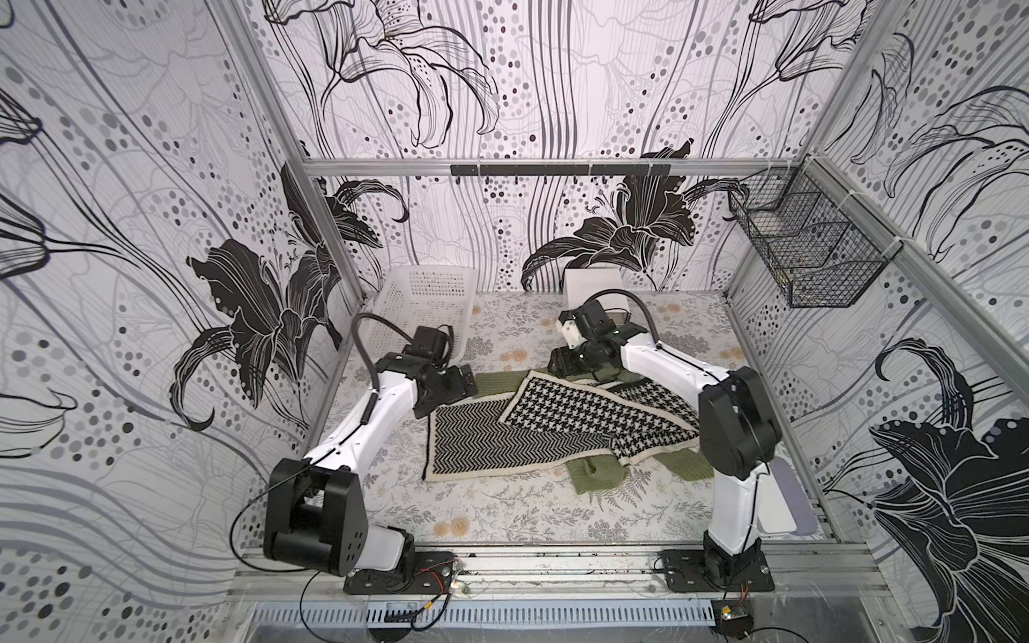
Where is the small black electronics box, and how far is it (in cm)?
(735, 618), 72.3 cm
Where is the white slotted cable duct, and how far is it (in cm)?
(653, 612), 71.0 cm
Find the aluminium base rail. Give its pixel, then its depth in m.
(789, 567), 0.764 m
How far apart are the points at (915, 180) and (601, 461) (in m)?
0.77
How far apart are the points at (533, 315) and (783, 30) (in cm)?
82.9
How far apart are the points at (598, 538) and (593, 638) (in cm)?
16.2
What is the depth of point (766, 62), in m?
0.79
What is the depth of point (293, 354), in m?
0.94
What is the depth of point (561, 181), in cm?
99.6
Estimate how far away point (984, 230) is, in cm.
58.4
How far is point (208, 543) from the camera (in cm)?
70.0
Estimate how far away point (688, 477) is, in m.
0.85
